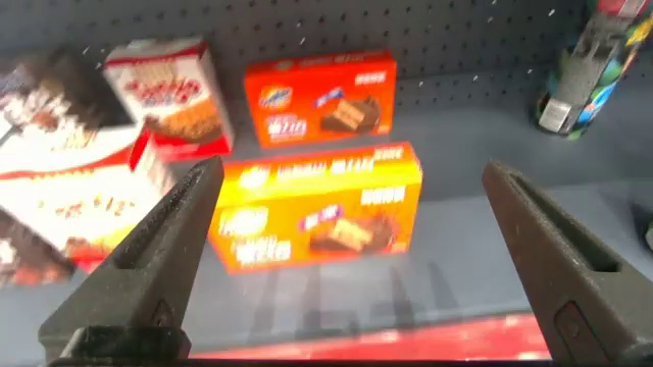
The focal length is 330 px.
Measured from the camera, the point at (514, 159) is 399 millimetres away.
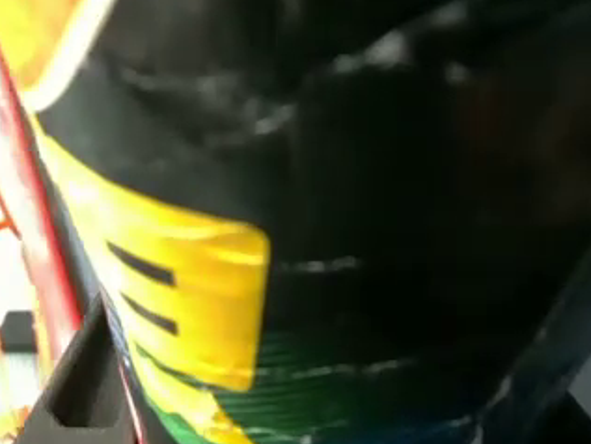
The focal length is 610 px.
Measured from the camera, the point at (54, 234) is 336 millimetres away.
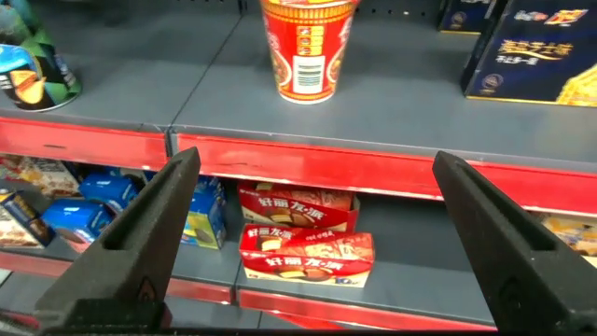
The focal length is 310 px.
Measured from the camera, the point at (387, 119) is 309 millimetres away.
